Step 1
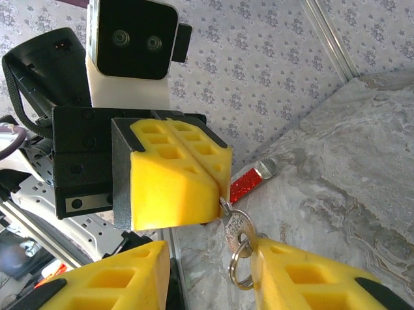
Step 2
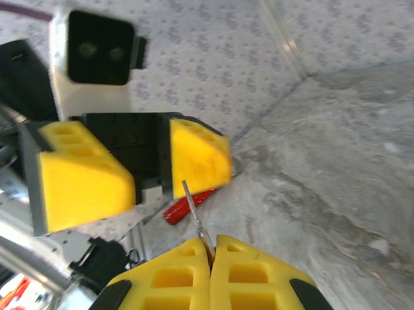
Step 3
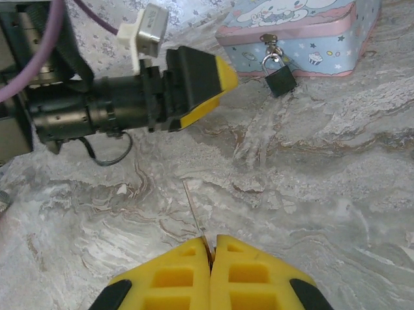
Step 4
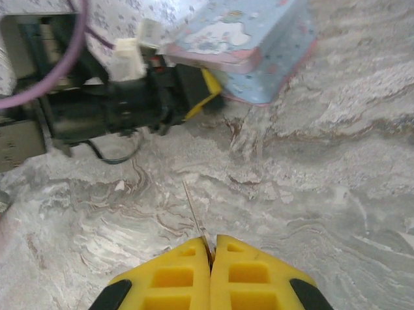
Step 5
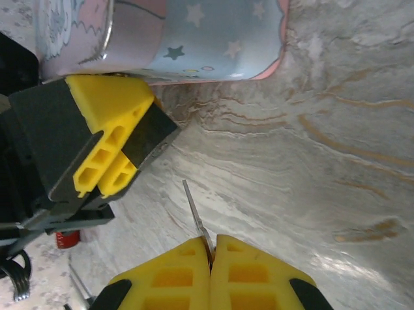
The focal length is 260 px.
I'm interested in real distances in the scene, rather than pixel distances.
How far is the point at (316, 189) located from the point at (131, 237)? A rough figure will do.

~224 mm

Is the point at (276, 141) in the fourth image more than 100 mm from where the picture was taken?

yep

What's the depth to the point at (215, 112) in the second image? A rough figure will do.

About 811 mm from the camera.

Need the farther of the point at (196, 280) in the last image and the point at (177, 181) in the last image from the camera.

The point at (177, 181) in the last image is the farther one.

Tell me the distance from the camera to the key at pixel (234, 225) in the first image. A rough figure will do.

The key at pixel (234, 225) in the first image sits about 90 mm away.

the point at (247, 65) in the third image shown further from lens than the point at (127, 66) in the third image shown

nope

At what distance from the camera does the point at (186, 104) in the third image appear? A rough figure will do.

The camera is 239 mm from the point at (186, 104) in the third image.

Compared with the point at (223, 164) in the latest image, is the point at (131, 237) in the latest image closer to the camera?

nope

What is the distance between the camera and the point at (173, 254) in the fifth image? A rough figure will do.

Approximately 77 mm.

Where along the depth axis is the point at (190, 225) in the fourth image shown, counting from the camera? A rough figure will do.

The point at (190, 225) in the fourth image shown sits about 282 mm away.

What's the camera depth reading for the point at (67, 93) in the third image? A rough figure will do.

Estimated at 222 mm.

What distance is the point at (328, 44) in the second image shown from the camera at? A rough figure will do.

729 mm or so.

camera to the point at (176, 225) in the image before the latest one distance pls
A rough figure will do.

The point at (176, 225) in the image before the latest one sits about 292 mm away.

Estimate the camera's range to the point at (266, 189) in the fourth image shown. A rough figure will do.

257 mm from the camera.

